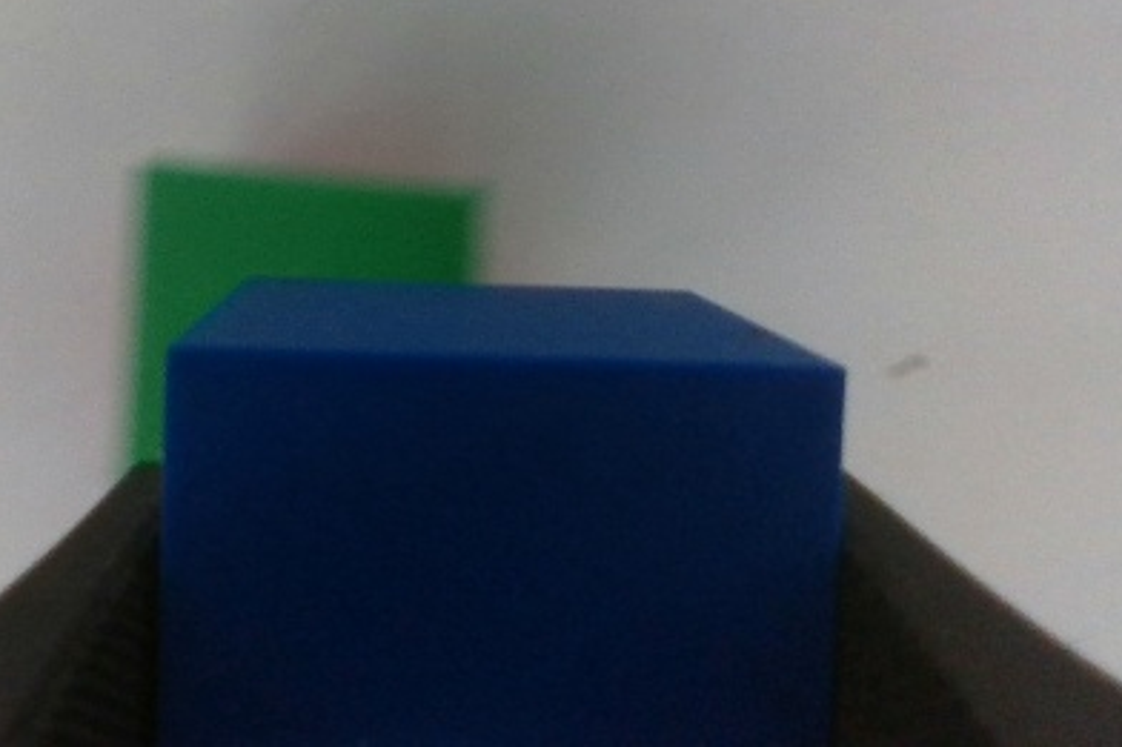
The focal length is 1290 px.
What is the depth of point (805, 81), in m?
0.292
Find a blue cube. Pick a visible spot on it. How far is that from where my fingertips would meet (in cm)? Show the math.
Where the fingertips would meet: at (461, 587), depth ≈ 11.9 cm
Blue cube: at (499, 550), depth ≈ 10.0 cm
Forward = object depth - fingertip depth = 10.0 - 11.9 = -1.9 cm
Right of the fingertips ≈ 0.2 cm
Down from the fingertips ≈ -0.8 cm
Total distance = sqrt(forward^2 + right^2 + down^2) = sqrt((-1.9)^2 + 0.2^2 + (-0.8)^2) = 2.1 cm
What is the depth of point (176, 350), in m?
0.101
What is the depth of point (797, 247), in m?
0.289
